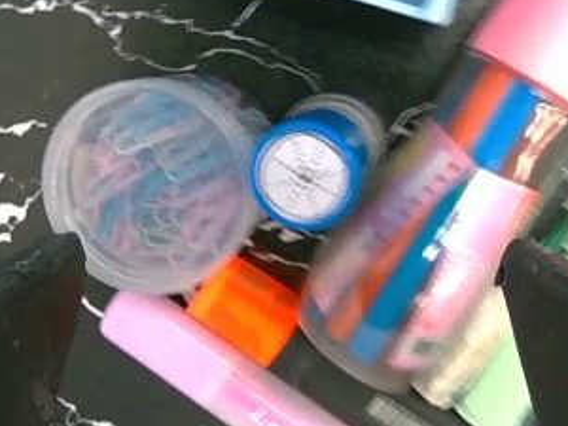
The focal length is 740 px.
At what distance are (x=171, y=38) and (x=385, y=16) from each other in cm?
7.1

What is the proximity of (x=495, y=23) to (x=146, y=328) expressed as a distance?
14.6cm

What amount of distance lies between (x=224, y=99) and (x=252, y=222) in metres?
0.036

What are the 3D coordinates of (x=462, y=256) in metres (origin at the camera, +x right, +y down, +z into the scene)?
(0.048, 0.012, 0.199)

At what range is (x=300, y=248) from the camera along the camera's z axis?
0.825ft

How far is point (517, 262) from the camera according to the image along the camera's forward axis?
0.146m

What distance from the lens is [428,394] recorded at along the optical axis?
23.3cm

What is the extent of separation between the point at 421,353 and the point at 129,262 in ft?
0.282

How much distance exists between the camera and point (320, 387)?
0.248 meters

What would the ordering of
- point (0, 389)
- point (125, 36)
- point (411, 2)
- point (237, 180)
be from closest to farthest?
point (0, 389), point (237, 180), point (411, 2), point (125, 36)

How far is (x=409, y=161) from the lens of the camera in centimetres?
20.6

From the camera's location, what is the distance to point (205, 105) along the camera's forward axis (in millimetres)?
197

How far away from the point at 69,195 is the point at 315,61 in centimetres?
8.8

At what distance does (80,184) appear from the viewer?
0.209m

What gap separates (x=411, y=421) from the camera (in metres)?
0.242

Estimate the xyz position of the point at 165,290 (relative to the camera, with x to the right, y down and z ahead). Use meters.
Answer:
(-0.033, 0.022, 0.213)

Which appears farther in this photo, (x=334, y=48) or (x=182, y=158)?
(x=334, y=48)

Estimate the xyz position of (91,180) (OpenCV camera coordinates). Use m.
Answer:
(-0.054, -0.009, 0.209)

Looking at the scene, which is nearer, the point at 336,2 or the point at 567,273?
the point at 567,273

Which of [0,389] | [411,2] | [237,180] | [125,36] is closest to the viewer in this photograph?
[0,389]

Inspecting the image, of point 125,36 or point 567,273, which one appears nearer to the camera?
point 567,273

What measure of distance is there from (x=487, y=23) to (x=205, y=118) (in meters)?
0.082

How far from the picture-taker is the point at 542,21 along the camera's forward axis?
0.185 m
